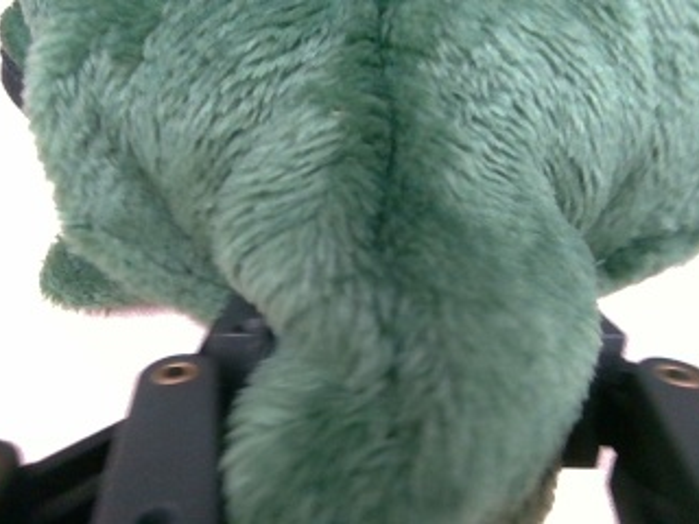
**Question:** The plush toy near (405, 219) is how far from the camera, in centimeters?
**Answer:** 6.6 centimeters

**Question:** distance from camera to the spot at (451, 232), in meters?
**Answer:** 0.064 meters

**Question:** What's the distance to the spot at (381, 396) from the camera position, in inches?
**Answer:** 2.4 inches

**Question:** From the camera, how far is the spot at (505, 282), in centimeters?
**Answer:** 6.3 centimeters

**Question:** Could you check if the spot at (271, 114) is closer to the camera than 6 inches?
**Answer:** Yes

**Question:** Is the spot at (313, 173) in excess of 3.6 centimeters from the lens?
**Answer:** Yes

